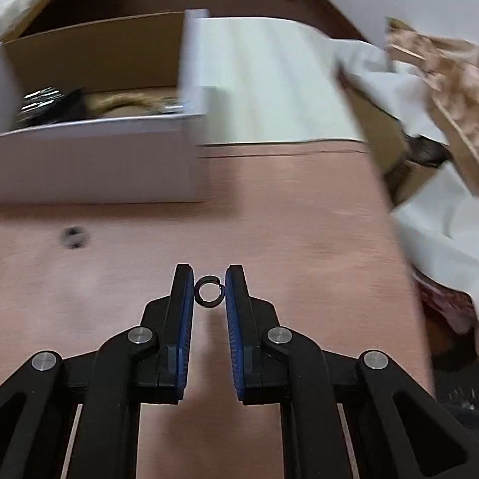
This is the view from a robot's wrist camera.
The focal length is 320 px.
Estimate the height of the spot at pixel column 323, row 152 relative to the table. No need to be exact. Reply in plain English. Relative to the table, the height of the spot at pixel column 323, row 152 is 0 centimetres.
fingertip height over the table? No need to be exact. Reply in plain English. The fingertips are 4 centimetres off the table.
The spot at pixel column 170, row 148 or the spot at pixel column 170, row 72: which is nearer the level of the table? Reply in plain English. The one that's lower is the spot at pixel column 170, row 72.
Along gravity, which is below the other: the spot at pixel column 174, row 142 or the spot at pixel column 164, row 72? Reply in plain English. The one that's lower is the spot at pixel column 164, row 72.
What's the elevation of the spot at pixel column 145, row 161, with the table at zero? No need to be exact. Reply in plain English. The spot at pixel column 145, row 161 is 4 centimetres above the table.
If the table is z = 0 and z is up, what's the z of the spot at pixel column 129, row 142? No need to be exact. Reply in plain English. Relative to the table, the height of the spot at pixel column 129, row 142 is 6 centimetres.
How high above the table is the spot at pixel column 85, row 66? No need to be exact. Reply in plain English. The spot at pixel column 85, row 66 is 3 centimetres above the table.
